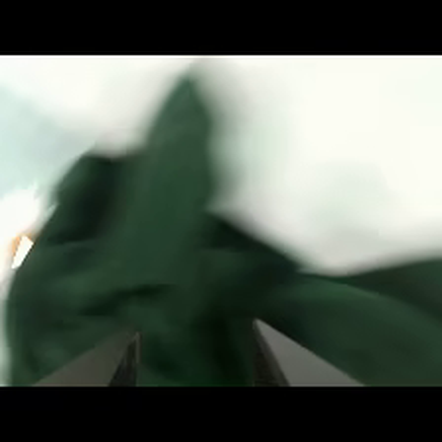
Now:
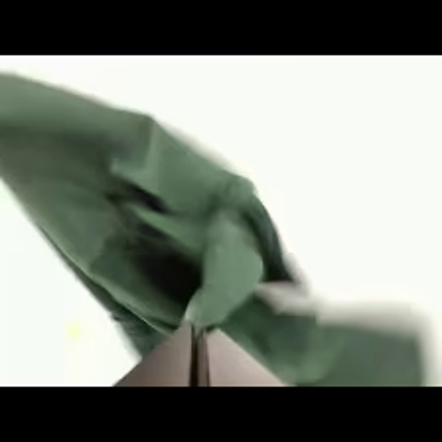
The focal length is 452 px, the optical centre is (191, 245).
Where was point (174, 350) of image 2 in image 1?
on the gripper
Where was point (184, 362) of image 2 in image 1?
on the gripper
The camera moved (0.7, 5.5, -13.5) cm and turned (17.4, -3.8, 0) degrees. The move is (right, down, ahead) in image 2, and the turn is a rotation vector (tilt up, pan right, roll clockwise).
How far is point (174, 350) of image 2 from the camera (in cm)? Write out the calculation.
In image 1: it moves with the camera, so can't triangulate
Estimated depth ≈ 15.8 cm
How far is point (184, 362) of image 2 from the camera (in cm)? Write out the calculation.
In image 1: it moves with the camera, so can't triangulate
Estimated depth ≈ 15.0 cm
